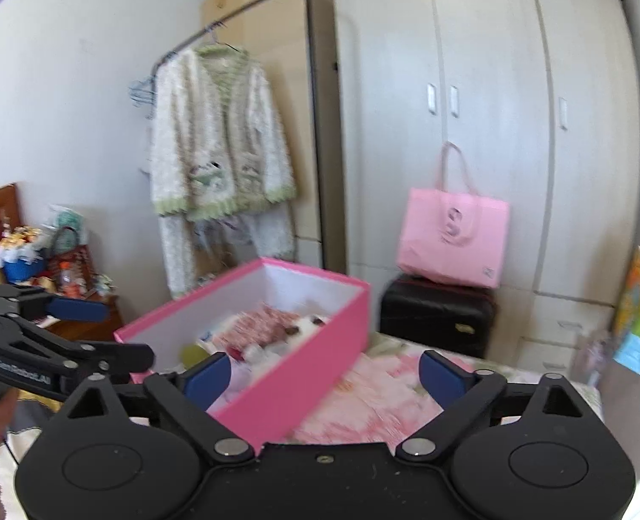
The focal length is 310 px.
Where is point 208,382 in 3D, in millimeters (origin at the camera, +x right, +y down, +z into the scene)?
(-43, 46, 108)

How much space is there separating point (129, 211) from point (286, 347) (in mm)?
1383

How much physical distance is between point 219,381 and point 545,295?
1107 mm

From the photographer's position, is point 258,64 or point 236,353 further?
point 258,64

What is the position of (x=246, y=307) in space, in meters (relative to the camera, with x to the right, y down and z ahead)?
(-0.123, 0.078, 0.519)

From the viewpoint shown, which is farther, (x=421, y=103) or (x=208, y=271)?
(x=208, y=271)

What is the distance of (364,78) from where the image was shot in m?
0.940

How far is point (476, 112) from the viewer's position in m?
0.812

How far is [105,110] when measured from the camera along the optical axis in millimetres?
1119

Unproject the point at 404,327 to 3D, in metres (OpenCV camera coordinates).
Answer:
(0.257, 0.201, 0.919)

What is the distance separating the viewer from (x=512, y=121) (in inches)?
30.06

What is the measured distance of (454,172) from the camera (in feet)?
3.000

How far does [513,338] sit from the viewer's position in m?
0.975

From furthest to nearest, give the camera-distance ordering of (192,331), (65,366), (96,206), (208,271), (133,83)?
(208,271) > (96,206) > (133,83) > (192,331) > (65,366)

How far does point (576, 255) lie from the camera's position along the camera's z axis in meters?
0.779

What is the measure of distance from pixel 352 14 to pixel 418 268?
0.909 metres

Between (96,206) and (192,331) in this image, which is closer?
(192,331)

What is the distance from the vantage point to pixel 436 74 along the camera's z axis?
82.5 cm

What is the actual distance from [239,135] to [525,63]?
3.299 feet

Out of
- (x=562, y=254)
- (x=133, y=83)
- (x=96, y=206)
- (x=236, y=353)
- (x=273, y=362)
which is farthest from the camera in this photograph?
(x=96, y=206)

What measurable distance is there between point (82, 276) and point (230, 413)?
1.196 meters

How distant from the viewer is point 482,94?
2.558 ft

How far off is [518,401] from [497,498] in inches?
1.92
